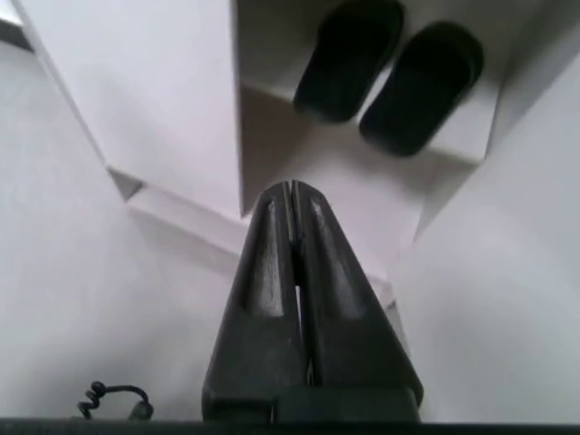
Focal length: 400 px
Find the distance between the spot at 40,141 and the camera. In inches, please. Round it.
About 36 inches

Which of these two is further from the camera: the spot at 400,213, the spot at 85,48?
The spot at 400,213

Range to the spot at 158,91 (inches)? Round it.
About 19 inches

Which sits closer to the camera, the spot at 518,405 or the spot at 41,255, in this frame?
The spot at 518,405

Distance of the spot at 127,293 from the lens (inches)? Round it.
About 31 inches

